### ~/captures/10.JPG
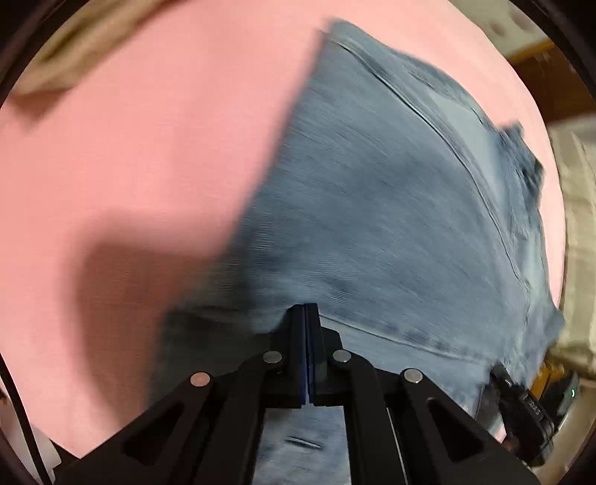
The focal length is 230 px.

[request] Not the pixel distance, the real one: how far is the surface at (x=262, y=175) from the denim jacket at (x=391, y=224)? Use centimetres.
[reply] 8.2 centimeters.
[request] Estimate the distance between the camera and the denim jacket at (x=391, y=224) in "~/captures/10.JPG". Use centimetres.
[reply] 13.3 centimeters.
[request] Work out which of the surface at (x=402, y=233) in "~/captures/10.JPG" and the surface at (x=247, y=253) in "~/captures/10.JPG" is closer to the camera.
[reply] The surface at (x=247, y=253) in "~/captures/10.JPG".
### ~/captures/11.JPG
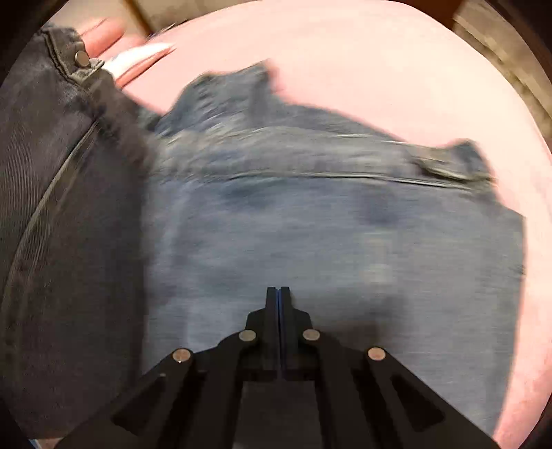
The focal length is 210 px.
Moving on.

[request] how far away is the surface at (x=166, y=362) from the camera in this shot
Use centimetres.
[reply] 5.9 centimeters.
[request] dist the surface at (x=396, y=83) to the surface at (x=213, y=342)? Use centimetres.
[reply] 33.5 centimeters.
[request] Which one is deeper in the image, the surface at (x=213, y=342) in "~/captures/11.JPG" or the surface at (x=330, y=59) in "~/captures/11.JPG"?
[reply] The surface at (x=330, y=59) in "~/captures/11.JPG".
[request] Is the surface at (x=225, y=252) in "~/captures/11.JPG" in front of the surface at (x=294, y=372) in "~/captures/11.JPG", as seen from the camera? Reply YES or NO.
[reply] NO.
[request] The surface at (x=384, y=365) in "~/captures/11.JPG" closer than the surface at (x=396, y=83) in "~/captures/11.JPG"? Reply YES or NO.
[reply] YES.
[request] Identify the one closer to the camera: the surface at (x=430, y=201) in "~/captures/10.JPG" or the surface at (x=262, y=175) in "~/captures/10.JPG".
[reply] The surface at (x=262, y=175) in "~/captures/10.JPG".
